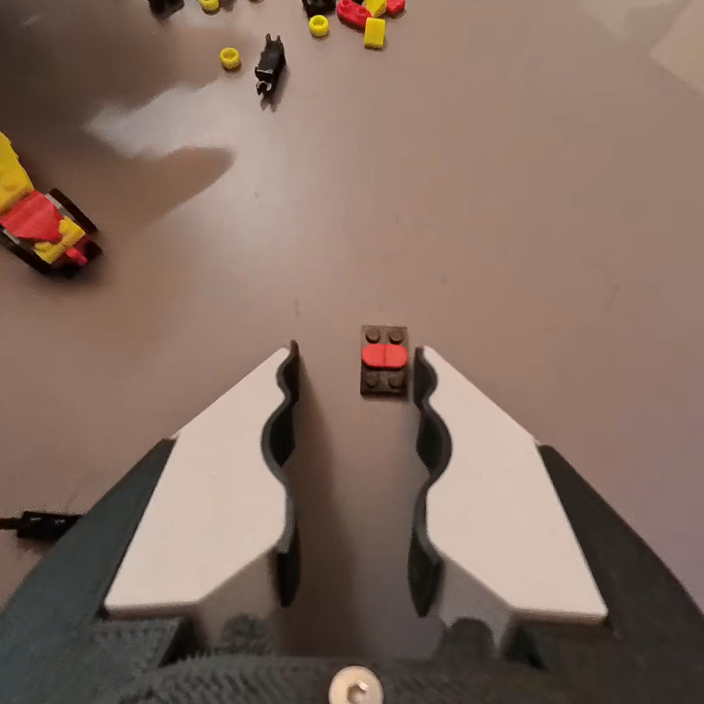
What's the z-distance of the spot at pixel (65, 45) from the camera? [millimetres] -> 198 millimetres
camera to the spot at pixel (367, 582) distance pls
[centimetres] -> 13.4 centimetres
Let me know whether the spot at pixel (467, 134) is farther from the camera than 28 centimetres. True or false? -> false
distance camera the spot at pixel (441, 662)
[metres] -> 0.050 metres
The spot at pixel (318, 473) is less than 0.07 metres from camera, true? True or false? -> false
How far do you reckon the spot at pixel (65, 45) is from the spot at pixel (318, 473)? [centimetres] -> 20.5 centimetres
